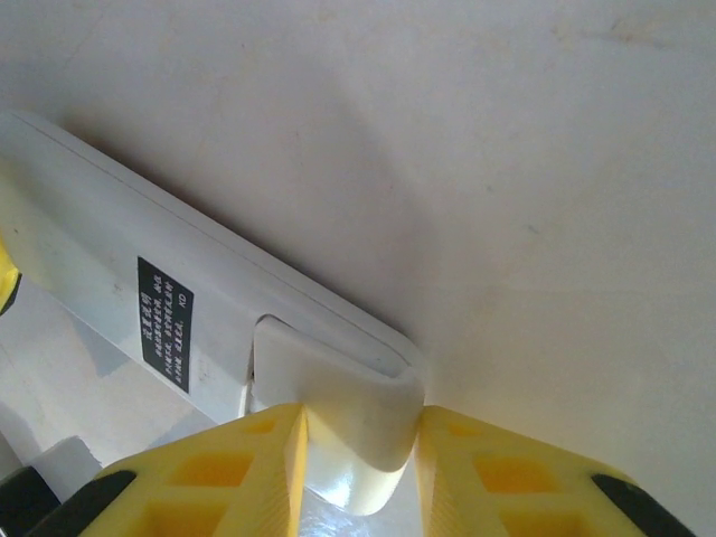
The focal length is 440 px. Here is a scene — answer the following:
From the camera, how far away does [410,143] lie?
73 millimetres

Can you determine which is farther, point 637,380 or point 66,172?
point 66,172

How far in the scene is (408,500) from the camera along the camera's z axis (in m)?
0.114

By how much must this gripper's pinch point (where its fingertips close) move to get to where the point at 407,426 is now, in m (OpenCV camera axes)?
(0.008, -0.004, -0.011)

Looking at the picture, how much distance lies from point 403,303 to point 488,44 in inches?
1.87

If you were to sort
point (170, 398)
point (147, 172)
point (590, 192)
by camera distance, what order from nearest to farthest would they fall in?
point (590, 192) → point (147, 172) → point (170, 398)

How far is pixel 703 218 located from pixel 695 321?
15 mm

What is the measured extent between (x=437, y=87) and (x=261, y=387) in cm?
6.7

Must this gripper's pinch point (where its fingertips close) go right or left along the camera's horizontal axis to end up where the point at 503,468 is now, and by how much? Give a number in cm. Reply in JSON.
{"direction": "right", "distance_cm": 2.3}

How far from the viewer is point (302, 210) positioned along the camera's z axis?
0.301 ft

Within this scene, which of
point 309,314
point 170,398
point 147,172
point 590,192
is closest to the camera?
point 590,192

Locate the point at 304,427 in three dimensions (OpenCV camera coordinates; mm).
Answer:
(-10, 32, 89)

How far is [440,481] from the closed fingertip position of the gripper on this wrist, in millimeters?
27

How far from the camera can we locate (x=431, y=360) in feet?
0.294

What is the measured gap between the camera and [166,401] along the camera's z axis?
6.91 inches

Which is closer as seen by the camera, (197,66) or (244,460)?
(244,460)

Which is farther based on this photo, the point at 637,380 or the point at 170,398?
the point at 170,398

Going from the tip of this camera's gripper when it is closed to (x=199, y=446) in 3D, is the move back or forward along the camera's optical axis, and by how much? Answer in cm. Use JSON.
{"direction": "back", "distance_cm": 2.3}

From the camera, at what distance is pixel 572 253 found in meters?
0.066

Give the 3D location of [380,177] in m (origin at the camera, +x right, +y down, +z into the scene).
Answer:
(0.004, -0.016, 0.078)

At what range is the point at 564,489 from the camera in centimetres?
6.0

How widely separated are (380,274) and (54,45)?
10.9cm

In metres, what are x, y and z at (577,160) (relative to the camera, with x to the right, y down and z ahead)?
(0.031, -0.015, 0.060)

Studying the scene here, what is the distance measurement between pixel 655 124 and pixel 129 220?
3.77 inches

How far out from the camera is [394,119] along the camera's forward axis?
0.072m

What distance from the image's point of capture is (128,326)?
0.368ft

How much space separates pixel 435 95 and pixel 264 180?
4.3cm
